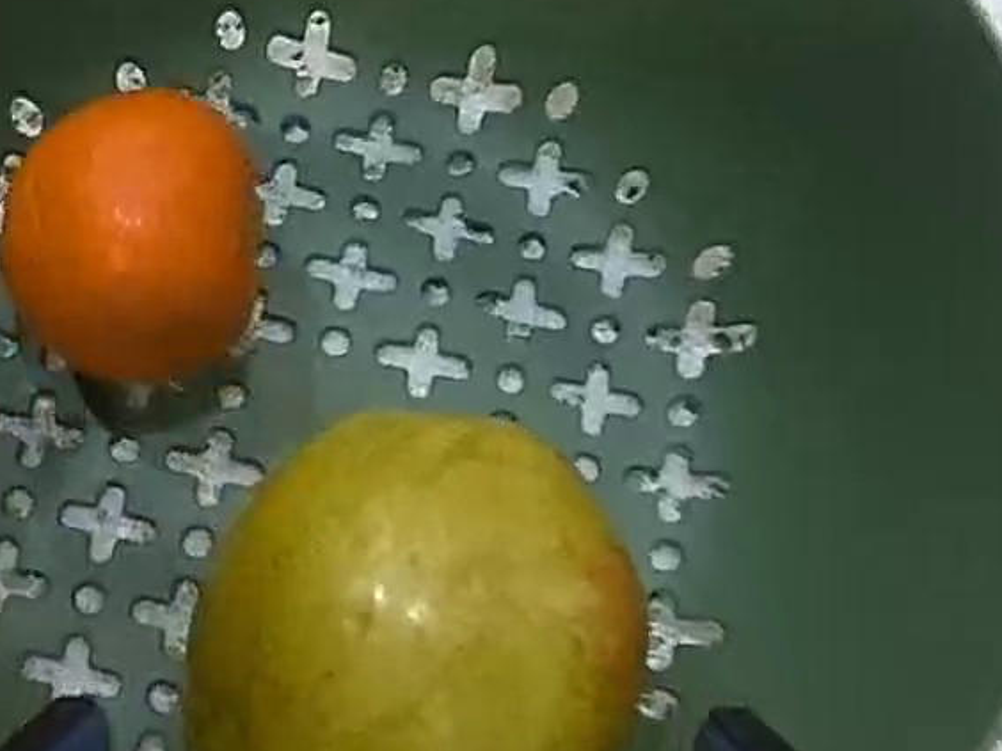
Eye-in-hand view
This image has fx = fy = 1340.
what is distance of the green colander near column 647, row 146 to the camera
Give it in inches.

About 9.4 inches from the camera.

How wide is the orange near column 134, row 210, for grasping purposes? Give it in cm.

About 4.0 centimeters.

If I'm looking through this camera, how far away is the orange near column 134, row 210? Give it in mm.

Roughly 193 millimeters.

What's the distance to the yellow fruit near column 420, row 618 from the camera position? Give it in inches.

Depth: 6.4 inches.

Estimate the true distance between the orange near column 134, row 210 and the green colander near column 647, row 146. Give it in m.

Looks like 0.098 meters.

